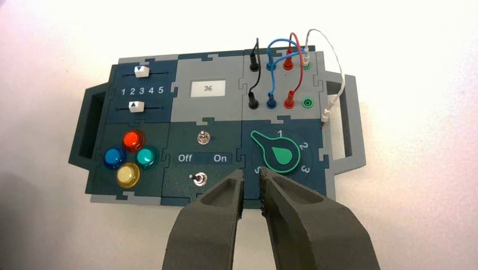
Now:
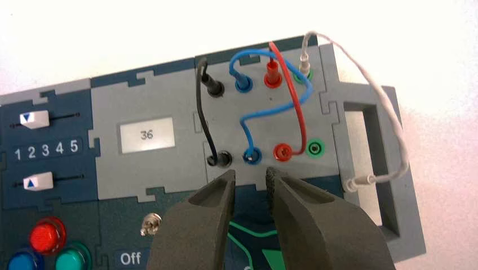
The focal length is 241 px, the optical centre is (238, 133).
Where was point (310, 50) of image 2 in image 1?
[310, 53]
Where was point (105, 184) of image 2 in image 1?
[176, 113]
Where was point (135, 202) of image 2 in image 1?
[193, 125]
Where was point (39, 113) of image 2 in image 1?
[145, 67]
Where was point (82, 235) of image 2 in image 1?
[155, 142]
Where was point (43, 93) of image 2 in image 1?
[147, 59]
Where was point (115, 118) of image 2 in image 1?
[190, 77]
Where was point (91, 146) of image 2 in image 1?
[172, 91]
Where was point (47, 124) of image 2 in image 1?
[147, 75]
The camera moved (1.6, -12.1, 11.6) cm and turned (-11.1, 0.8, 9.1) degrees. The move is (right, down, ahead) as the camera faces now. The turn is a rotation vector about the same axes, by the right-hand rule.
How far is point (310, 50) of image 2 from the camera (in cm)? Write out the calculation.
In image 1: (310, 53)
Lens distortion: small
Corrected for the turn = (310, 53) rotated by (11.1, -0.8, -9.1) degrees = (294, -14)
Parallax in y = -14 - 50 = -64 px
Pixels from centre = -14 - 133 = -147 px
Depth = (focal length · move down - pixels from centre · move ahead) / parallax = (241 · (-12.1) - (-147) · 11.6) / (-64) = (-2916.1 - (-1705.2)) / (-64) = -1210.9 / (-64) = 18.9 cm
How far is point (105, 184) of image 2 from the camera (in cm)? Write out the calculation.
In image 1: (176, 113)
Lens distortion: small
Corrected for the turn = (176, 113) rotated by (11.1, -0.8, -9.1) degrees = (164, 76)
Parallax in y = 76 - 184 = -108 px
Pixels from centre = 76 - 133 = -57 px
Depth = (focal length · move down - pixels from centre · move ahead) / parallax = (241 · (-12.1) - (-57) · 11.6) / (-108) = (-2916.1 - (-661.2)) / (-108) = -2254.9 / (-108) = 20.9 cm
